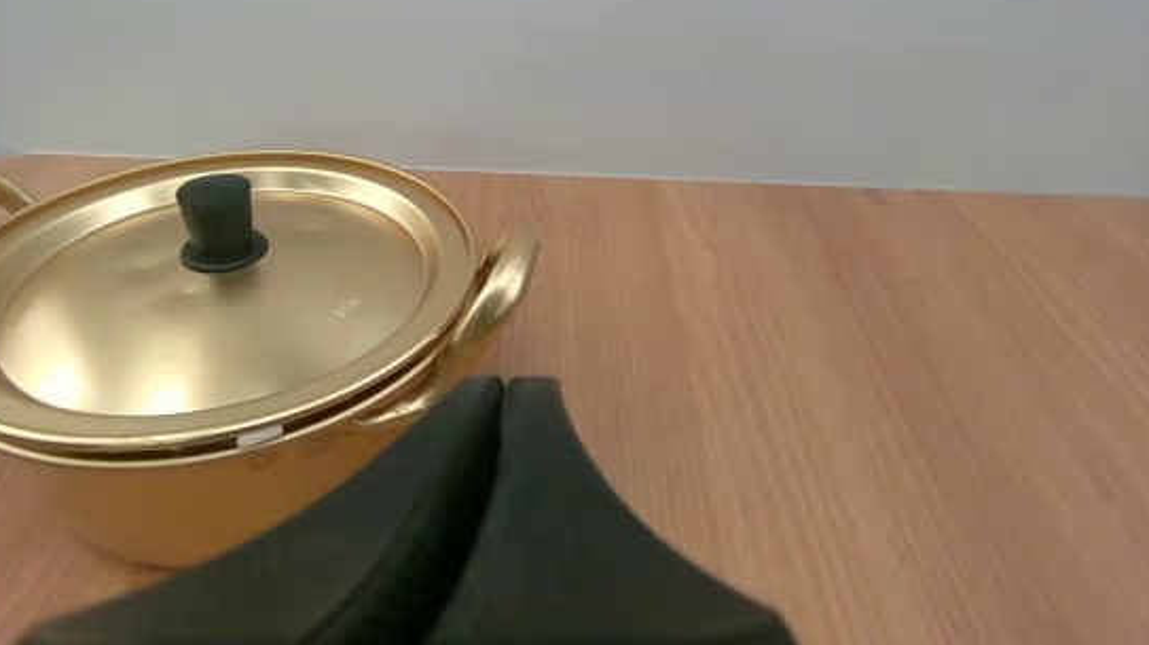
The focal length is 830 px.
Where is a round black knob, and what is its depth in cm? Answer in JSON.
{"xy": [216, 204], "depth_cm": 25.7}
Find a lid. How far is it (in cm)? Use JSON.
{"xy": [185, 301], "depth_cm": 25.0}
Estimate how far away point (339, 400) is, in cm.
21.9
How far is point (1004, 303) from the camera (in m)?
0.411
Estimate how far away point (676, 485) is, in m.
0.297
